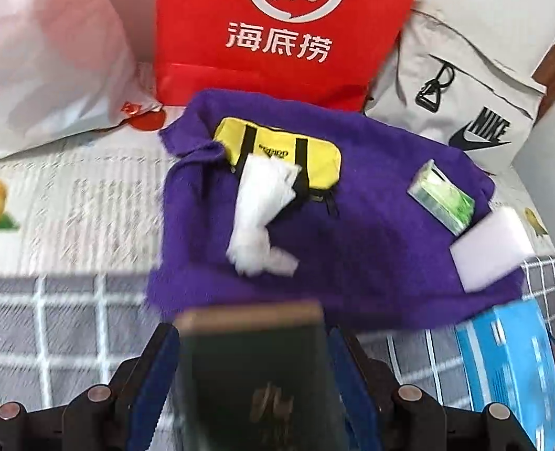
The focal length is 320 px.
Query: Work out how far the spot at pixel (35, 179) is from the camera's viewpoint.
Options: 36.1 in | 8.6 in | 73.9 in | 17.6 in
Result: 8.6 in
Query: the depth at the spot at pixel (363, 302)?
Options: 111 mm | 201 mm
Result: 201 mm
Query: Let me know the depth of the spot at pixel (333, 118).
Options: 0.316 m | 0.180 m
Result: 0.316 m
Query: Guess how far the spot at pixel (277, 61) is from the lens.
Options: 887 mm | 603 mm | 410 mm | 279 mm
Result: 279 mm
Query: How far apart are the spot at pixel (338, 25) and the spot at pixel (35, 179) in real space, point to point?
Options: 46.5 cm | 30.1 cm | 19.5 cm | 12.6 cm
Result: 30.1 cm
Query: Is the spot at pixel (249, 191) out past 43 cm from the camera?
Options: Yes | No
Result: No
